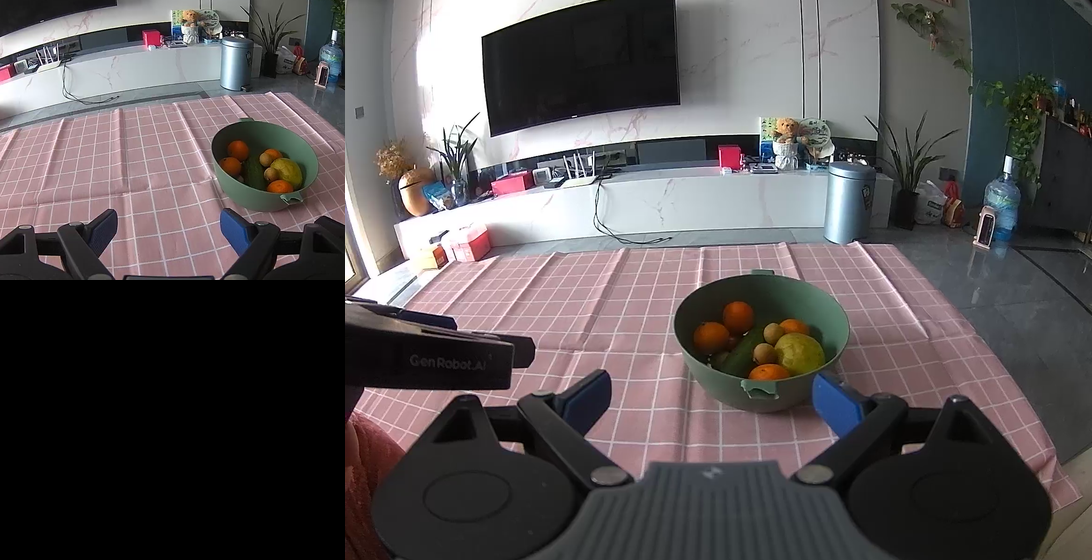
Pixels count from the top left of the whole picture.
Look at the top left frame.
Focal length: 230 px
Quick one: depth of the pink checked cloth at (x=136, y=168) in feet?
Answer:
1.5 feet.
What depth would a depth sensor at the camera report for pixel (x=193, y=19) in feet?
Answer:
5.6 feet.
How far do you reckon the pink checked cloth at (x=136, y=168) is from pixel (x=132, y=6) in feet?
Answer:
5.5 feet.
